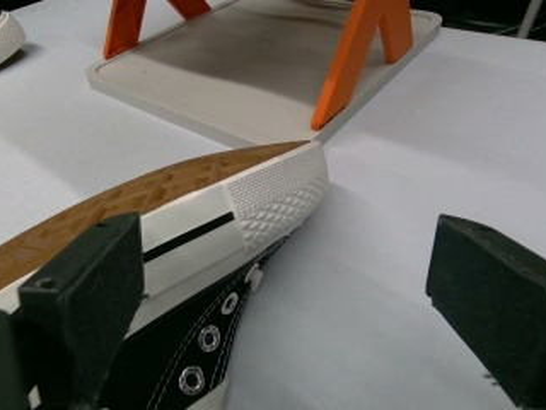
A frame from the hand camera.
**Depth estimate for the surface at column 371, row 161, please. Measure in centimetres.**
approximately 23.2 centimetres

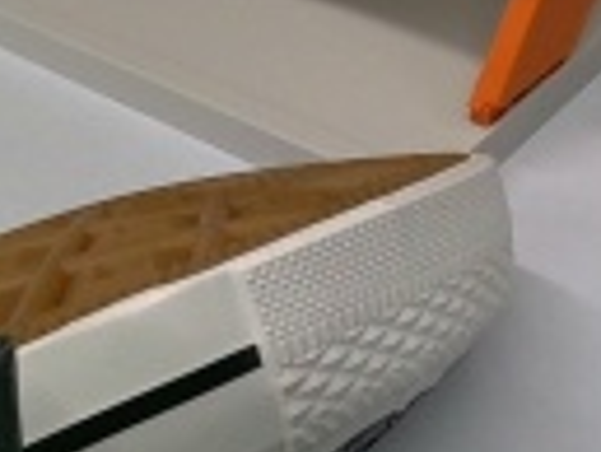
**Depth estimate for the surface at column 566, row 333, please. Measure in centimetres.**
approximately 20.4 centimetres

